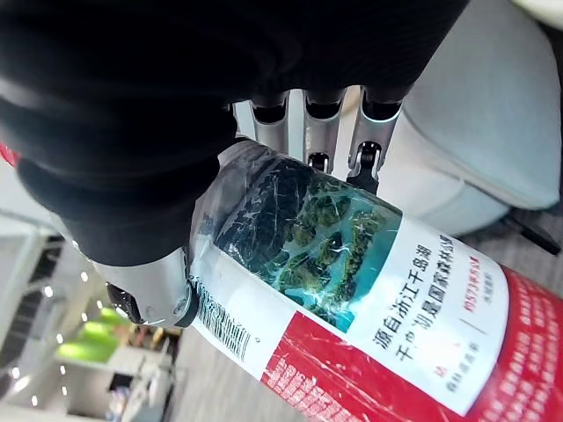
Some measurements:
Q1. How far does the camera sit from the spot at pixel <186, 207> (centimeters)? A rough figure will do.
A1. 6

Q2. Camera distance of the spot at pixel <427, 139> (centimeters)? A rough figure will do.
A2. 38

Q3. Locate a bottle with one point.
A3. <353, 307>

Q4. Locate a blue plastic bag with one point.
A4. Not in the image

